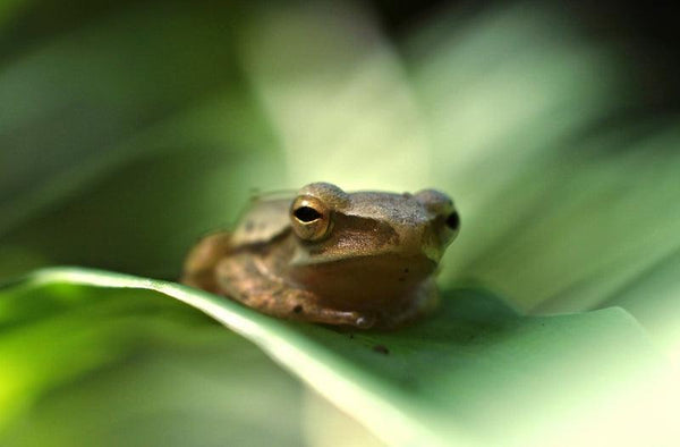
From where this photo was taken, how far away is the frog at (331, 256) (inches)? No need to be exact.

approx. 4 in

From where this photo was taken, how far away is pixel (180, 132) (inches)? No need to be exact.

approx. 6 in

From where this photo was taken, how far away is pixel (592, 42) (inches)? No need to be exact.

approx. 5 in

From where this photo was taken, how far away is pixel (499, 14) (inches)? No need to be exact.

approx. 6 in

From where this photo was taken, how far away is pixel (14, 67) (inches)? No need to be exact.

approx. 5 in

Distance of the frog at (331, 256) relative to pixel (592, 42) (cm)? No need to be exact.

approx. 6 cm

